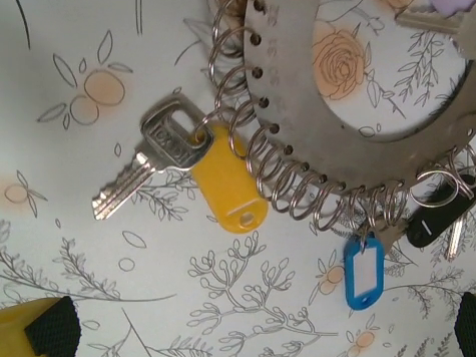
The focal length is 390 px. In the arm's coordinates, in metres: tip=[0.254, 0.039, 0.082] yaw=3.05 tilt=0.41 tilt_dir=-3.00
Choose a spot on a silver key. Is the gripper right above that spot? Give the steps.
Silver key: pixel (168, 148)
Where the gripper would land: (196, 199)
Offset right in the image ~ -0.009 m
Offset up in the image ~ 0.022 m
Image right, in the arm's axes = (cos(yaw), sin(yaw)) = (cos(3.05), sin(3.05)) = (-0.996, 0.091)
Image up, in the arm's axes = (-sin(yaw), cos(yaw)) = (-0.091, -0.996)
Move = offset right * image right + offset up * image up = -0.009 * (-0.996, 0.091) + 0.022 * (-0.091, -0.996) = (0.007, -0.023) m
Target = tip + move = (0.254, 0.039) + (0.007, -0.023) = (0.261, 0.016) m
Distance to move = sqrt(0.007**2 + (-0.023)**2) = 0.024 m
Lined up (within 0.02 m)? 0.024 >= 0.02, so no
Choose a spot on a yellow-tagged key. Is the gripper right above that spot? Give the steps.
Yellow-tagged key: pixel (226, 184)
Where the gripper would land: (196, 199)
Offset right in the image ~ 0.012 m
Offset up in the image ~ 0.006 m
Image right, in the arm's axes = (cos(yaw), sin(yaw)) = (cos(3.05), sin(3.05)) = (-0.996, 0.091)
Image up, in the arm's axes = (-sin(yaw), cos(yaw)) = (-0.091, -0.996)
Move = offset right * image right + offset up * image up = 0.012 * (-0.996, 0.091) + 0.006 * (-0.091, -0.996) = (-0.012, -0.005) m
Target = tip + move = (0.254, 0.039) + (-0.012, -0.005) = (0.242, 0.034) m
Distance to move = sqrt((-0.012)**2 + (-0.005)**2) = 0.013 m
Lined up (within 0.02 m)? 0.013 < 0.02, so yes
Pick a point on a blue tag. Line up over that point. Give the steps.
Blue tag: pixel (360, 297)
Where the gripper would land: (196, 199)
Offset right in the image ~ 0.083 m
Offset up in the image ~ -0.073 m
Image right, in the arm's axes = (cos(yaw), sin(yaw)) = (cos(3.05), sin(3.05)) = (-0.996, 0.091)
Image up, in the arm's axes = (-sin(yaw), cos(yaw)) = (-0.091, -0.996)
Move = offset right * image right + offset up * image up = 0.083 * (-0.996, 0.091) + (-0.073) * (-0.091, -0.996) = (-0.076, 0.080) m
Target = tip + move = (0.254, 0.039) + (-0.076, 0.080) = (0.178, 0.119) m
Distance to move = sqrt((-0.076)**2 + 0.080**2) = 0.110 m
Already lined up (within 0.02 m)? 0.110 >= 0.02, so no
